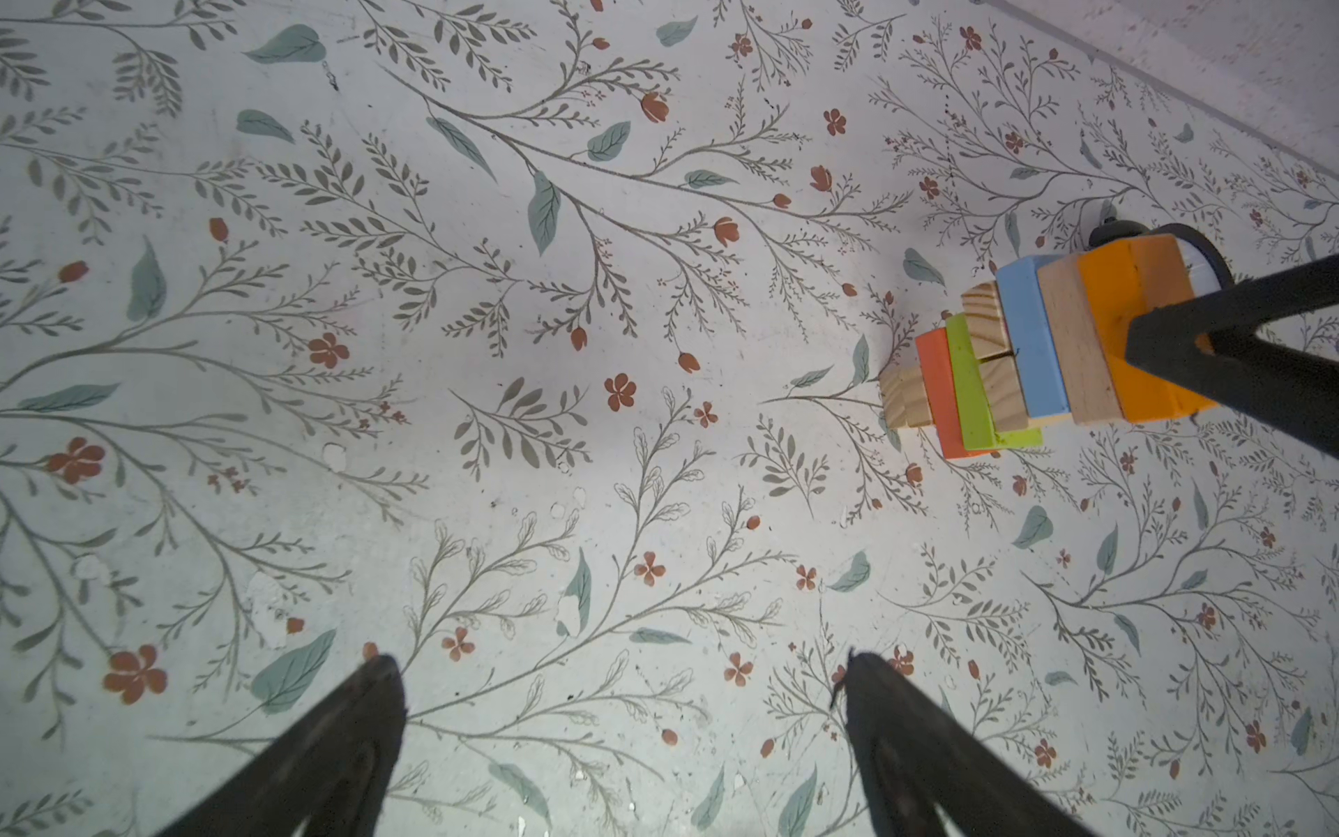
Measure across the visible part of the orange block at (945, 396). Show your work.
Actual size: about 6.0 cm
Edge pixels: (924, 334), (966, 457)
Apparent size = sqrt((966 - 924)^2 + (457 - 334)^2) = 130 px
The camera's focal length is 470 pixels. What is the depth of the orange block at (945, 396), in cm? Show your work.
Depth = focal length * actual size / apparent size = 470 * 6.0 / 130 = 21.7 cm
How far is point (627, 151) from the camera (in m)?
0.25
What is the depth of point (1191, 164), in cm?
37.6
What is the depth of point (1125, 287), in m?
0.16
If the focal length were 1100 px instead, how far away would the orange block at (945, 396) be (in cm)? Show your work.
Depth = focal length * actual size / apparent size = 1100 * 6.0 / 130 = 50.8 cm
